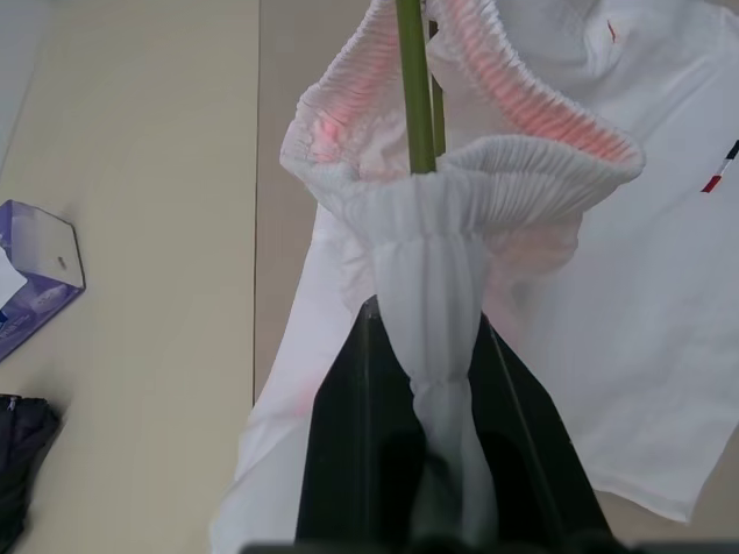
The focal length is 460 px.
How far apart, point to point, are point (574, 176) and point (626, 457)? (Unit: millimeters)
Roughly 158 millimeters in a straight line.

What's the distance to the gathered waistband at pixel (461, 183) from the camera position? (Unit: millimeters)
Approximately 61 millimeters.

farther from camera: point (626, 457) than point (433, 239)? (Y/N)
Y

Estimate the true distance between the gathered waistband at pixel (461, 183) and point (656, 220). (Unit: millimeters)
I get 198 millimeters.

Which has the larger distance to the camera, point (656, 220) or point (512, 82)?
Point (656, 220) is further.

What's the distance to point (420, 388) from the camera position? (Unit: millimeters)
That's 62 millimeters.

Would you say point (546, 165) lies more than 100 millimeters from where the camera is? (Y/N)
N

